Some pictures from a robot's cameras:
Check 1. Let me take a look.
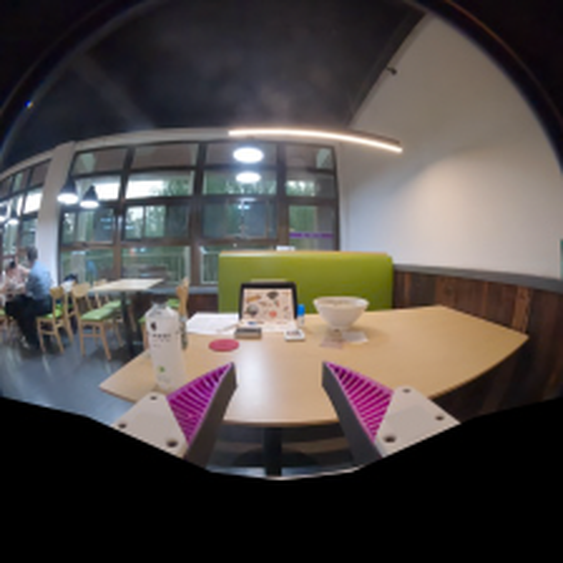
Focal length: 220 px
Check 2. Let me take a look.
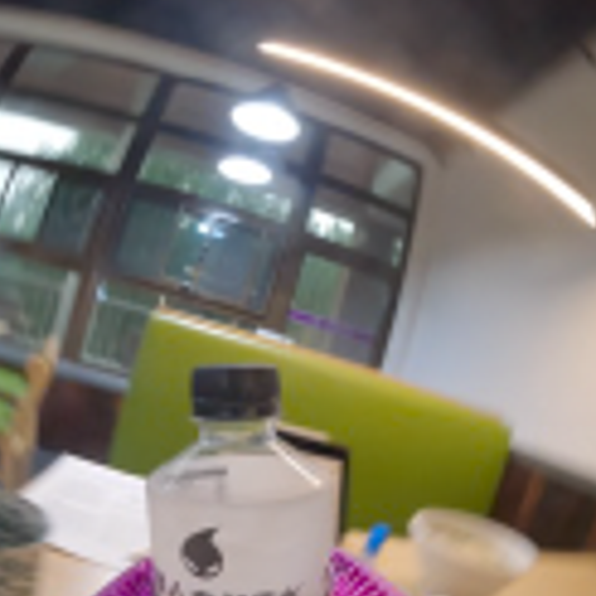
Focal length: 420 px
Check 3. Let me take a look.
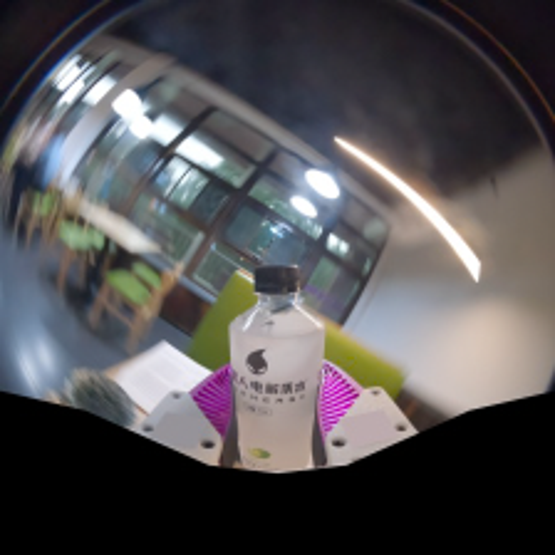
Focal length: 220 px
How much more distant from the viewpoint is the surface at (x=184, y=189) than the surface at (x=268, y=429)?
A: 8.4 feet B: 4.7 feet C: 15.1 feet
A
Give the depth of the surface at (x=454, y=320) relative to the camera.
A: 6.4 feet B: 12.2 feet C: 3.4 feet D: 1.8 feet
C
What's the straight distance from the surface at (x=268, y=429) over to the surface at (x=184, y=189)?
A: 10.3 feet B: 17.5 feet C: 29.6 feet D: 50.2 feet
A
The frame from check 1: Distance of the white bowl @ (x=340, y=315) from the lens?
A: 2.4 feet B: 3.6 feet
A
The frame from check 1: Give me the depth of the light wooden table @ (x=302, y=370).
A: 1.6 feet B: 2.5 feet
A
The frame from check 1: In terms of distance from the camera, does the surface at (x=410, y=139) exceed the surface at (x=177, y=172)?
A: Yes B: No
B
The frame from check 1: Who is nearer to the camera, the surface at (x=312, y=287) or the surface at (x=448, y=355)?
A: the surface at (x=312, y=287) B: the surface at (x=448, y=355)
B
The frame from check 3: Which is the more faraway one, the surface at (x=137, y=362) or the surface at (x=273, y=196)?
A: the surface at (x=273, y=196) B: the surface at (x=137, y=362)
A
